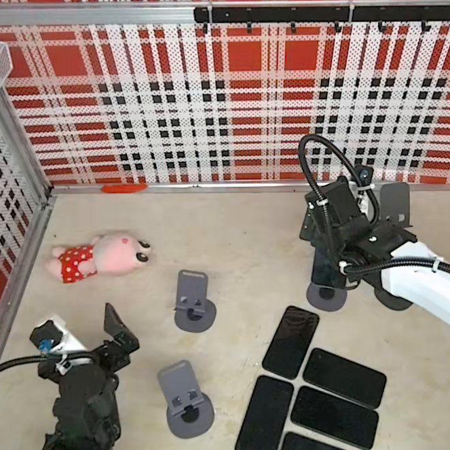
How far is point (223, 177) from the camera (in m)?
1.288
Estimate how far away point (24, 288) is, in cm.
106.3
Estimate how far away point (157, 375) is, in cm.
81.6
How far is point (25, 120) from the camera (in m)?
1.117
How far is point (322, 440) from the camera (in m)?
0.845
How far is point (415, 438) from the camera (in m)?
0.867
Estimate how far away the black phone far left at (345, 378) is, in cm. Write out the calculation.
Endpoints: (306, 363), (384, 392)
Physical size ~ 15.2 cm
Size in pixels = sqrt((384 - 306)**2 + (392 - 363)**2) = 83 px
Focal length ~ 500 px
Depth = focal length * physical size / size in pixels = 500 * 15.2 / 83 = 91.6 cm
